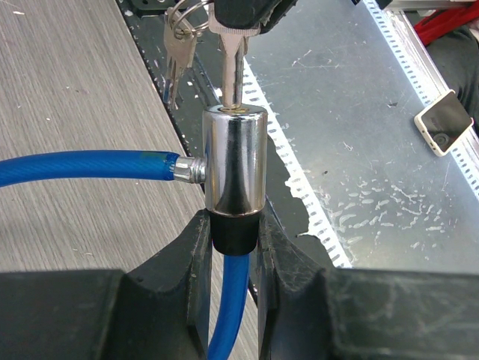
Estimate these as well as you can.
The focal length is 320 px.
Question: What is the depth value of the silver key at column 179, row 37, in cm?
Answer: 11.3 centimetres

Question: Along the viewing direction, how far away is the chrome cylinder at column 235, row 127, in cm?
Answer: 11.1 centimetres

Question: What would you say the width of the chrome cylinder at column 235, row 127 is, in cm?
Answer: 2.3 centimetres

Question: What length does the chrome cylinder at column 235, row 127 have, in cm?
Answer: 4.0 centimetres

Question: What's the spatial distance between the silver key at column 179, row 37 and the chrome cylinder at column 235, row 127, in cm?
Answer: 3.7 centimetres

